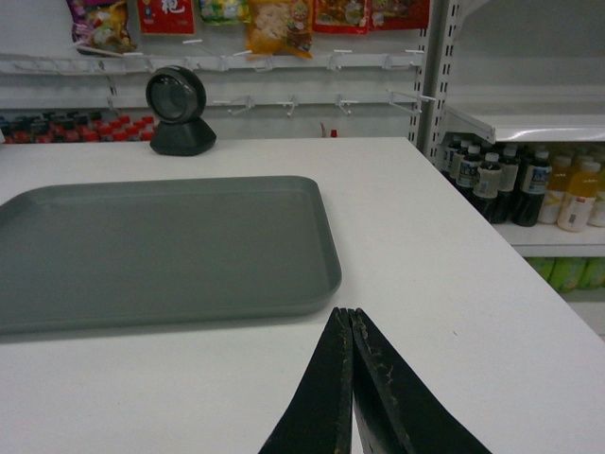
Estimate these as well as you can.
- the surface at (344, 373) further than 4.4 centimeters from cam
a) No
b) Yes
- b
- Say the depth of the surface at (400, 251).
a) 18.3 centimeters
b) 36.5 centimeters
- b
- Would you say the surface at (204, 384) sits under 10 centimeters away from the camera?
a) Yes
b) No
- b
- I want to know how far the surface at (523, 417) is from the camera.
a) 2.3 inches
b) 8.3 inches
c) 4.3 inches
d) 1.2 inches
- b
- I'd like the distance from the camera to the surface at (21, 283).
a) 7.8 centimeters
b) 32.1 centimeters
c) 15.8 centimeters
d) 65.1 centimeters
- b
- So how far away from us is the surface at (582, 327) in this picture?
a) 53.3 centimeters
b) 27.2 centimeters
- b
